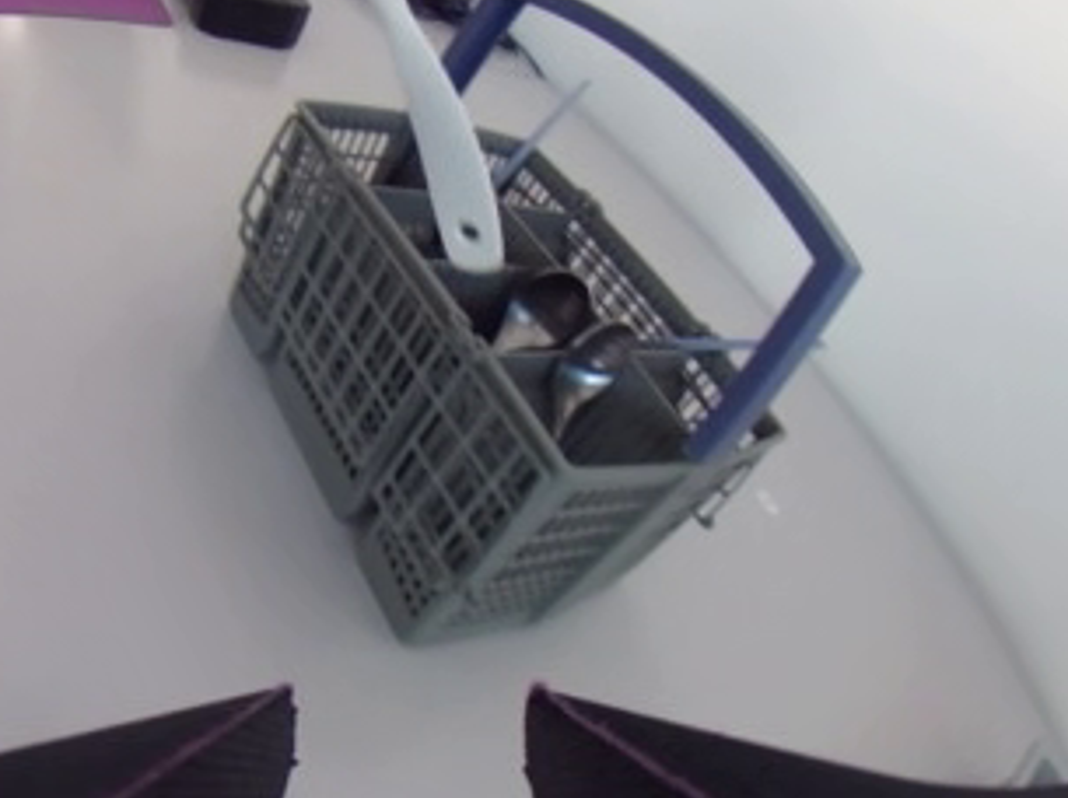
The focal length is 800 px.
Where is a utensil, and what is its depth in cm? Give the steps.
Location: (597, 358)
Edge pixels: (553, 403), (628, 329)
Size in pixels = sqrt((628 - 553)**2 + (403 - 329)**2) = 105 px
Actual size ~ 4.0 cm
Distance = focal length * actual size / size in pixels = 800 * 4.0 / 105 = 30.5 cm
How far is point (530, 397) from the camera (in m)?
0.291
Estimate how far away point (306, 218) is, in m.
0.314
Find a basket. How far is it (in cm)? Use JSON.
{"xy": [509, 516], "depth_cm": 25.0}
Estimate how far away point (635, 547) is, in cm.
32.7
